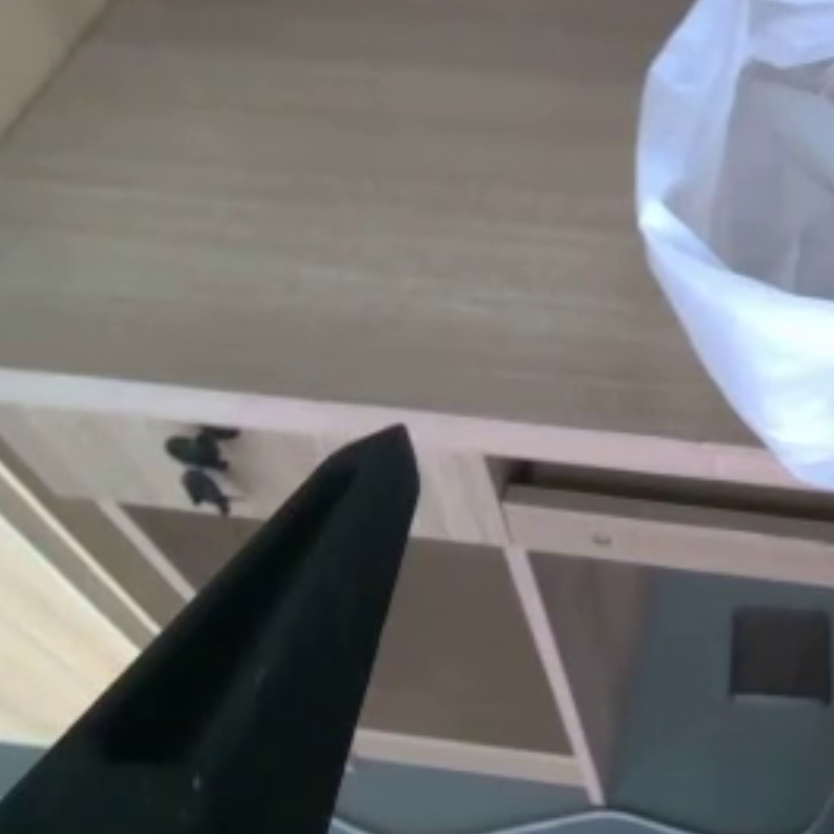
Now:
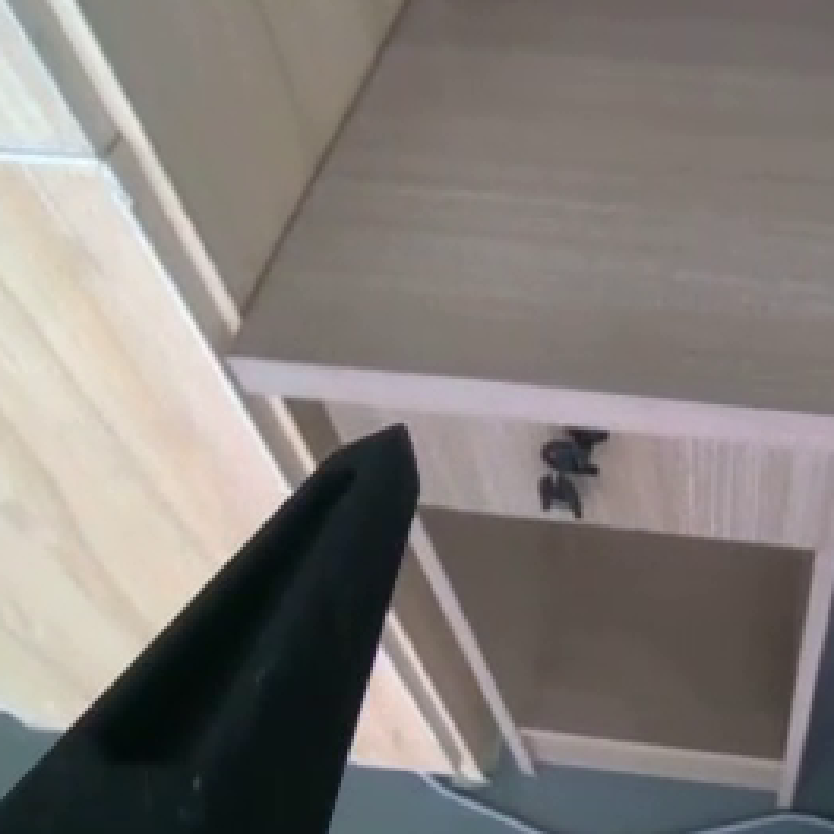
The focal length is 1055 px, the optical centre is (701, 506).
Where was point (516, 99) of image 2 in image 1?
[194, 99]
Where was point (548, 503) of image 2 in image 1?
[197, 498]
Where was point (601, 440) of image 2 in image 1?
[232, 436]
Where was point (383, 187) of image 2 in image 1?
[37, 187]
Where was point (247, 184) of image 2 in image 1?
out of view
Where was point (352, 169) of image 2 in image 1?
[11, 169]
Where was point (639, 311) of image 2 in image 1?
[254, 308]
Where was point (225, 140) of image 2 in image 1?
out of view
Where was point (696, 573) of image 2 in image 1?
hidden
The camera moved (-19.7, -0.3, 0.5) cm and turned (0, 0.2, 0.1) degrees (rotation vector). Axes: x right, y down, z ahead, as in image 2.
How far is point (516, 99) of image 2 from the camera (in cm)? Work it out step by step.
Same point in image 1: (194, 99)
Lens distortion: small
Corrected for the turn = (194, 99) rotated by (0, -0.2, -0.1) degrees = (189, 99)
Shift in x = 189 − 516 = -327 px
Pixels from centre = 189 − 701 = -512 px
Depth = (focal length × move right − pixels from centre × move ahead) / shift = (1055 × (-19.7) − (-512) × 0.5) / (-327) = (-20783.5 − (-256)) / (-327) = -20527.5 / (-327) = 62.8 cm
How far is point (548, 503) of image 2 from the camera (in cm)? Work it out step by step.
Same point in image 1: (197, 498)
Lens distortion: small
Corrected for the turn = (197, 498) rotated by (0, -0.2, -0.1) degrees = (192, 499)
Shift in x = 192 − 548 = -356 px
Pixels from centre = 192 − 701 = -509 px
Depth = (focal length × move right − pixels from centre × move ahead) / shift = (1055 × (-19.7) − (-509) × 0.5) / (-356) = (-20783.5 − (-254.5)) / (-356) = -20529 / (-356) = 57.7 cm
